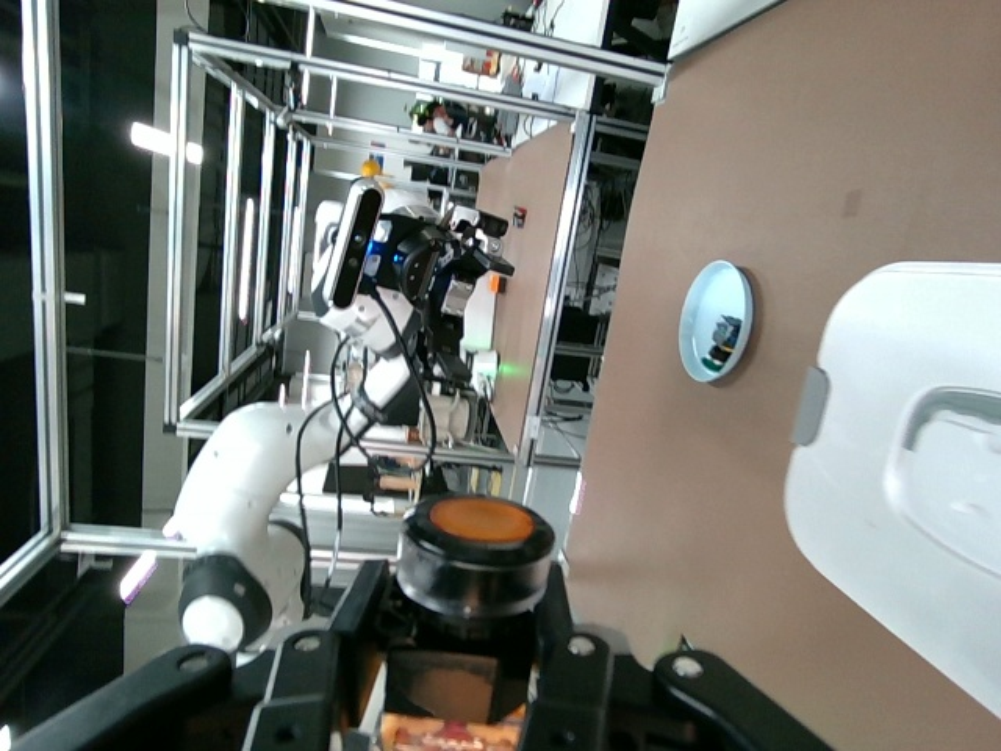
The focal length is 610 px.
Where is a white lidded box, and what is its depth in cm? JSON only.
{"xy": [922, 470], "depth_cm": 38.8}
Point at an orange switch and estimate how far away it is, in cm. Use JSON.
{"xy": [470, 546], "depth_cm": 13.6}
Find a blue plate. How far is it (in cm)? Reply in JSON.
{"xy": [717, 323], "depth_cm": 92.3}
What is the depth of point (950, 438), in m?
0.37
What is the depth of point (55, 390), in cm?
125.5
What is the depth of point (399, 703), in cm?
13.9
